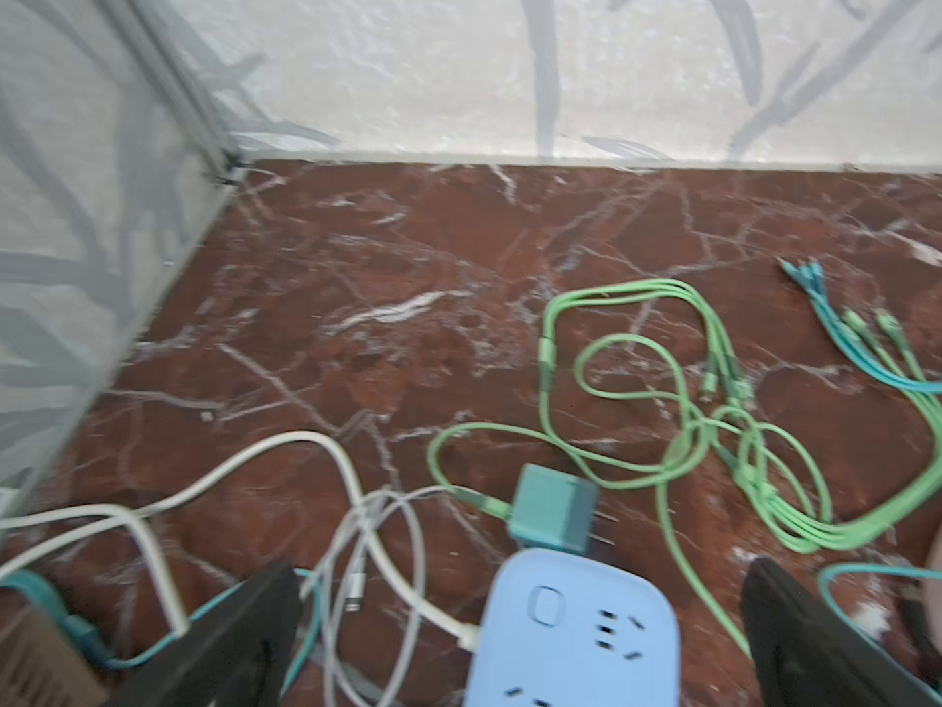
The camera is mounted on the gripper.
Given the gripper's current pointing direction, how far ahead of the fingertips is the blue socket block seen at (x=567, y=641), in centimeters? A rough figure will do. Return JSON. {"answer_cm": 8}
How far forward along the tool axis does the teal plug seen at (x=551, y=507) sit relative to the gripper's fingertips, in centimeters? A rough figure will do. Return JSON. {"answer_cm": 13}
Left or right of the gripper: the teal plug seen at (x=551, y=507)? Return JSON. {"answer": "right"}
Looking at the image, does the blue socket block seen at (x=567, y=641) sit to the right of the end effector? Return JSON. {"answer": true}
